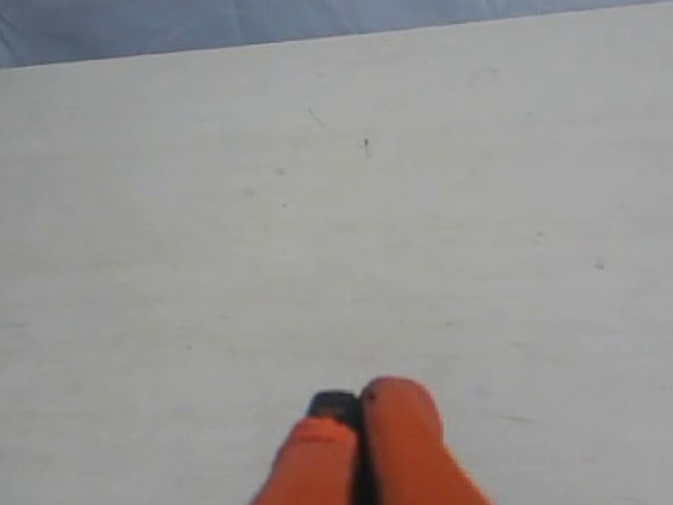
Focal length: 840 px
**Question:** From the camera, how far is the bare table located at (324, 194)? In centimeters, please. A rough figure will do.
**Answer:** 41 centimeters

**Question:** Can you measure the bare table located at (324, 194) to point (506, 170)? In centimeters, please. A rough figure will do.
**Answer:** 9 centimeters

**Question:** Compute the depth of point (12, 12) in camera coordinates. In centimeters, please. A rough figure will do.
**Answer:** 64 centimeters

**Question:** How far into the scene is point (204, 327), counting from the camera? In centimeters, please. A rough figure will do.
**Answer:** 35 centimeters

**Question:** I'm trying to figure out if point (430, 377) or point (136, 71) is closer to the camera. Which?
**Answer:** point (430, 377)

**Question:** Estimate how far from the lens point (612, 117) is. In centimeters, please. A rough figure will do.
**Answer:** 42 centimeters

